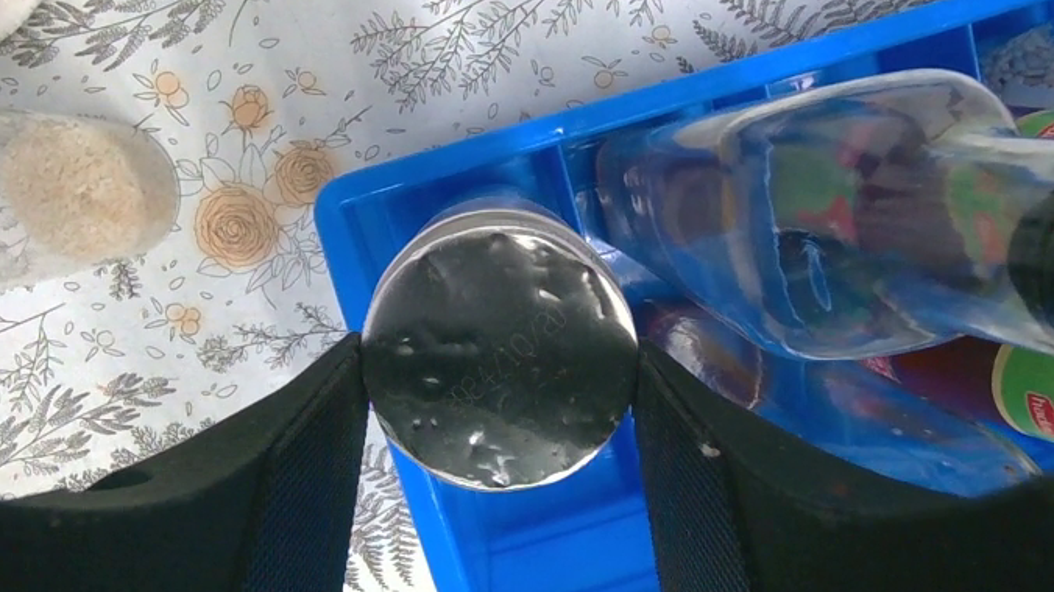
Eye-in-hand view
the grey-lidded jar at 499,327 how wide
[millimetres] 55
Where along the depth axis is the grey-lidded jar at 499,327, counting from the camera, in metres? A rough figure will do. 0.13
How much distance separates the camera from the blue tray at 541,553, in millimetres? 307
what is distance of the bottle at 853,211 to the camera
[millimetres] 108
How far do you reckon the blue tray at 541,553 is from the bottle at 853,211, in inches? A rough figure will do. 10
